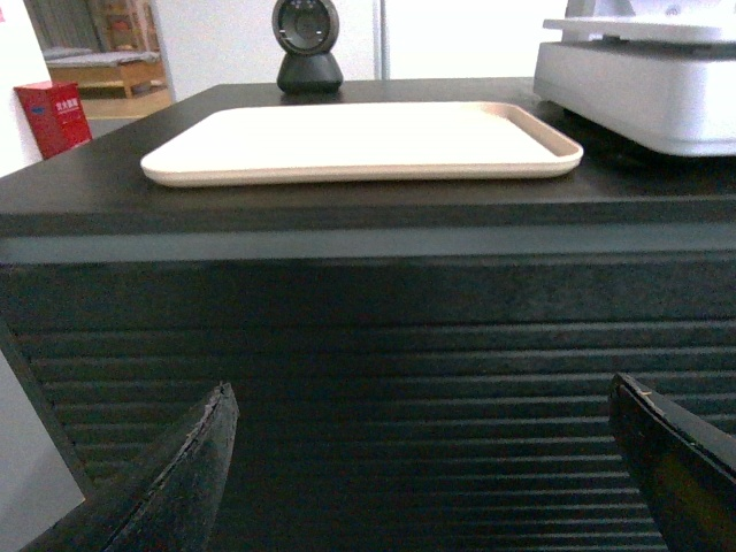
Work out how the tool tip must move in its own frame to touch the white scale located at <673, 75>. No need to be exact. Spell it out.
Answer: Right by one hundred seventy-three millimetres, up by thirty-eight millimetres and forward by two hundred thirty-two millimetres.
